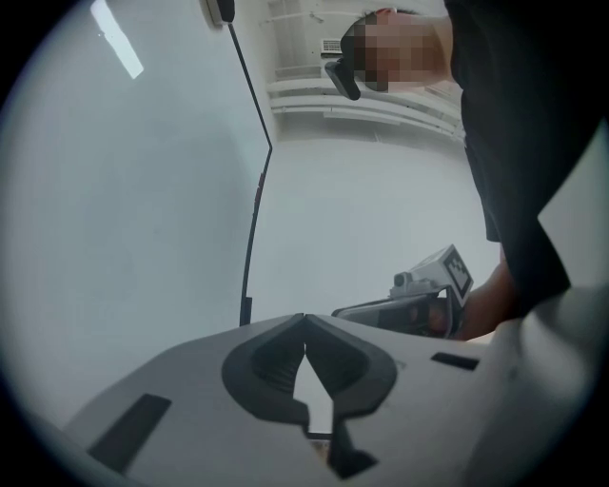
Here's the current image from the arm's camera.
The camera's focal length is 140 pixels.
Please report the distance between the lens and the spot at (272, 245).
About 99.1 centimetres.

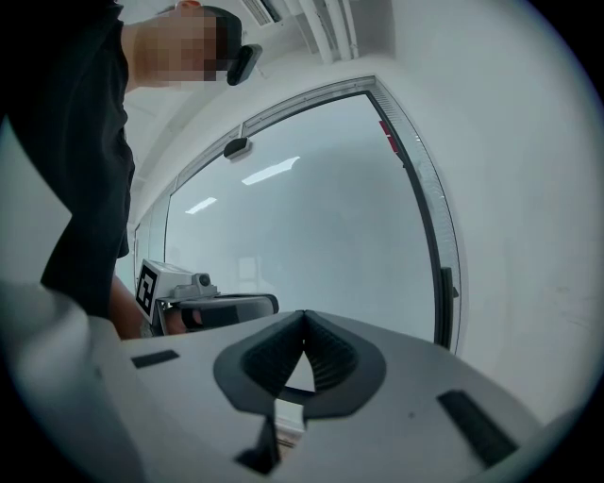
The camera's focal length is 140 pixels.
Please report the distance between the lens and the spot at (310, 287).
About 33.7 centimetres.

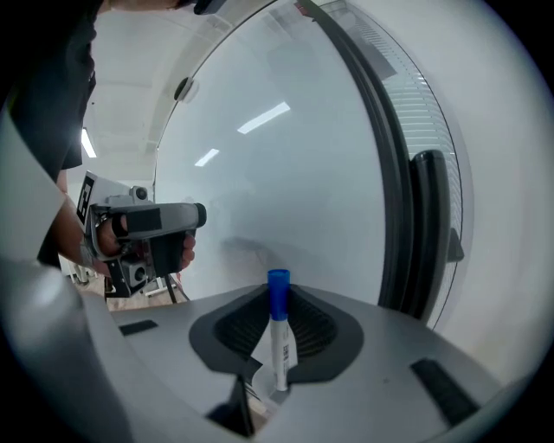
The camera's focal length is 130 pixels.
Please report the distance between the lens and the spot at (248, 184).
About 15.8 centimetres.

